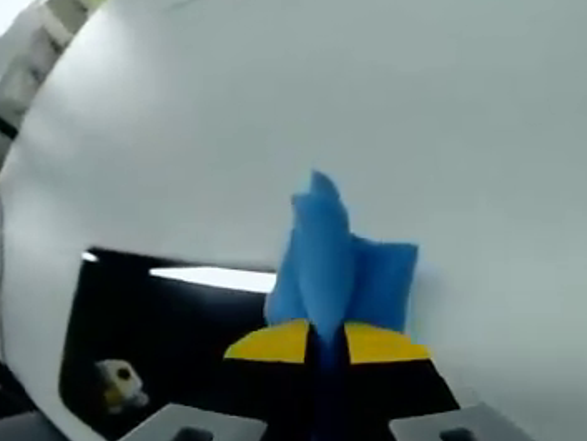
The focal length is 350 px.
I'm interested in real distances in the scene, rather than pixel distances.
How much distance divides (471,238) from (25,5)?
4.440 m

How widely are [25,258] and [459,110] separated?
1.627 feet

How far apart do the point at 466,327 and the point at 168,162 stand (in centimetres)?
25.7

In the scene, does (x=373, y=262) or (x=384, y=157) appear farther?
(x=384, y=157)

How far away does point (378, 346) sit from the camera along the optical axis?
0.092m

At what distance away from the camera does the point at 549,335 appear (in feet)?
0.430

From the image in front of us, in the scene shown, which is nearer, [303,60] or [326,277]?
[326,277]

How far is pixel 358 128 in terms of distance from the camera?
0.722ft

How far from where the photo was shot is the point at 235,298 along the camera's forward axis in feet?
0.681

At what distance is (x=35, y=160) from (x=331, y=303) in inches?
22.62

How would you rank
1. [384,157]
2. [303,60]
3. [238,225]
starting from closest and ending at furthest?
[384,157]
[238,225]
[303,60]

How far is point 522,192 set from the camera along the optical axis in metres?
0.160

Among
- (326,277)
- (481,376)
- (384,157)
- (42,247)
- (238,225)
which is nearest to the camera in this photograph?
(326,277)

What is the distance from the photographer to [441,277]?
166mm

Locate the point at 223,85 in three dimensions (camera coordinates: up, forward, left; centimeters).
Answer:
(12.1, 30.0, 6.5)

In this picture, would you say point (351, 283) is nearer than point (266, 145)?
Yes

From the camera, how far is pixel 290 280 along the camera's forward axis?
0.403 feet

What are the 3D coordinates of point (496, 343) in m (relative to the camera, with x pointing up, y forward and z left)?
(-0.064, 0.143, -0.096)

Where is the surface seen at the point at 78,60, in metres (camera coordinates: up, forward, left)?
(0.310, 0.573, 0.452)

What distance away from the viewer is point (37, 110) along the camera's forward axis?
57.9 centimetres

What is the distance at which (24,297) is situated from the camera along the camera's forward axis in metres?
0.330

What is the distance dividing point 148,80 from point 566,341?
17.84 inches
